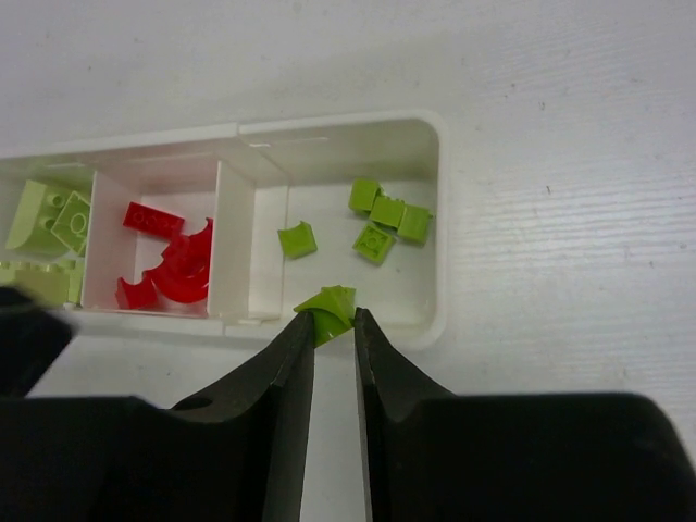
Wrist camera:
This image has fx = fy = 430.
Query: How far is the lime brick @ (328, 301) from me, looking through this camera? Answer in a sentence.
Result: The lime brick @ (328, 301) has a depth from the camera of 0.146 m.
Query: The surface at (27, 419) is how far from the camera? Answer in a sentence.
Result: The picture puts the surface at (27, 419) at a depth of 0.033 m.
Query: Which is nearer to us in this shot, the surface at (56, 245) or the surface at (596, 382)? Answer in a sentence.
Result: Between the surface at (56, 245) and the surface at (596, 382), the one closer to the camera is the surface at (596, 382).
